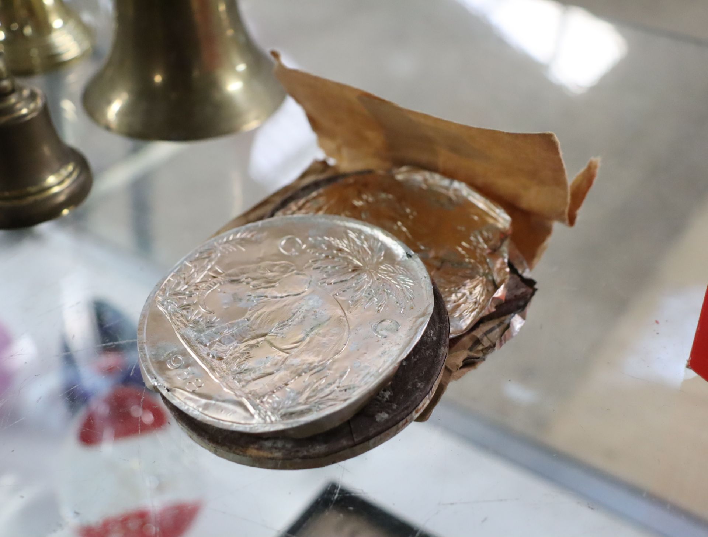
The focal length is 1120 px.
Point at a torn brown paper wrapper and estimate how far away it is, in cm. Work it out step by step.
Position in the image: (452, 158)
Opposite edges: (277, 73), (543, 248)
Size in pixels = sqrt((543 - 277)**2 + (248 - 73)**2) = 318 px
Real size ~ 8.0 cm
Depth = focal length * real size / size in pixels = 1120 * 8.0 / 318 = 28.2 cm
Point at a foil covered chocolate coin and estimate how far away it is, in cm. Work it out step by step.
Position in the image: (284, 324)
Opposite edges: (140, 364), (431, 283)
Size in pixels = sqrt((431 - 140)**2 + (364 - 283)**2) = 302 px
Real size ~ 6.4 cm
Depth = focal length * real size / size in pixels = 1120 * 6.4 / 302 = 23.7 cm
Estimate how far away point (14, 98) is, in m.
0.29
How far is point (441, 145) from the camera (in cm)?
28.1
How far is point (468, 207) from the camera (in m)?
0.28
